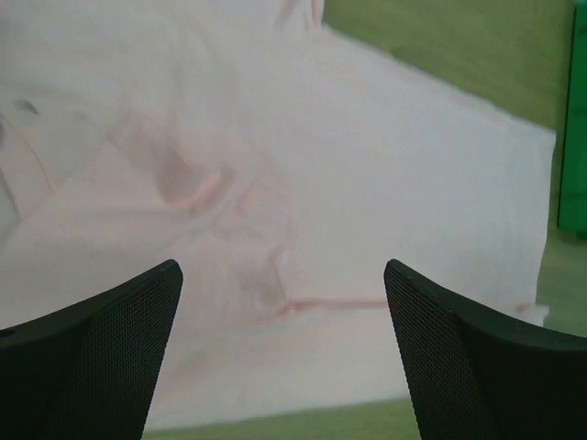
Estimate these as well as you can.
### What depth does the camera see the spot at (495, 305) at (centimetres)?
45.6 centimetres

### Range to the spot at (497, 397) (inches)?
2.6 inches

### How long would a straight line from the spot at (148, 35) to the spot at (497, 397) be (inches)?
11.5 inches

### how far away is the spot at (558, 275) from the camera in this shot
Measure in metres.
0.529 metres

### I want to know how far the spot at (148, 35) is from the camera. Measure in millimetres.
257 millimetres

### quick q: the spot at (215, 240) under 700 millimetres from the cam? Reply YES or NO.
YES

